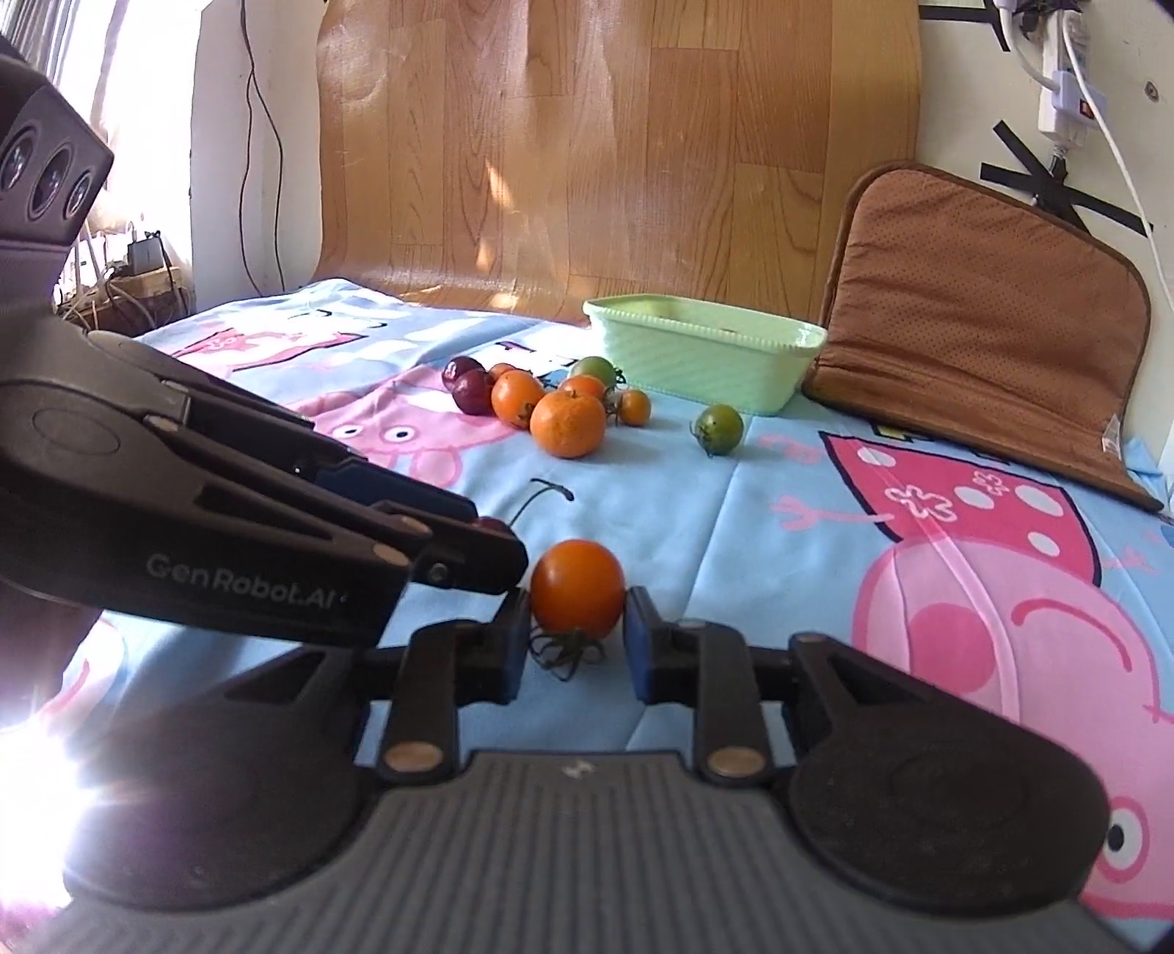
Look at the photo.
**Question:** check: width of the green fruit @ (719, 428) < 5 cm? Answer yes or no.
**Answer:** yes

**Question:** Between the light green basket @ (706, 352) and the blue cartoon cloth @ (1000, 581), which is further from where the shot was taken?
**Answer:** the light green basket

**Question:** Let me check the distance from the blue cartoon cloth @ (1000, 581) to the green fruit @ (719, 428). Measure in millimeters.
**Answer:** 166 mm

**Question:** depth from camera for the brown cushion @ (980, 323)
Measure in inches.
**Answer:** 16.2 in

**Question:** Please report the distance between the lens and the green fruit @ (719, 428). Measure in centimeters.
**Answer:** 28.1 cm

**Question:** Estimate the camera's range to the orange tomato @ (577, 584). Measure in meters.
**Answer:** 0.139 m

